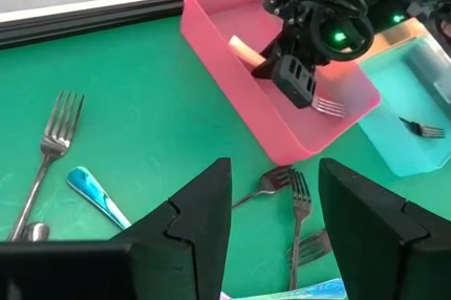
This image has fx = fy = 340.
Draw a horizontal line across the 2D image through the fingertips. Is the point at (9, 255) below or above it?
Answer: below
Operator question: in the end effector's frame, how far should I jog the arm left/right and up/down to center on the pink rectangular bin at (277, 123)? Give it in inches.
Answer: 1.0 inches to the right, 3.3 inches down
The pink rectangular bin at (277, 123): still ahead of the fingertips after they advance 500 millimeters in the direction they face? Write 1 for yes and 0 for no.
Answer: 0
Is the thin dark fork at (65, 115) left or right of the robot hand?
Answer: left
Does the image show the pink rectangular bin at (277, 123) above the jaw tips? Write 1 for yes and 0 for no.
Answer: 1
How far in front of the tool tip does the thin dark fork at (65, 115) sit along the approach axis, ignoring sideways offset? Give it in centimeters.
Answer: 21.4 centimeters
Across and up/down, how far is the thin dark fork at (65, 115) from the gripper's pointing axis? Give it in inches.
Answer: 7.4 inches to the left, 2.3 inches down
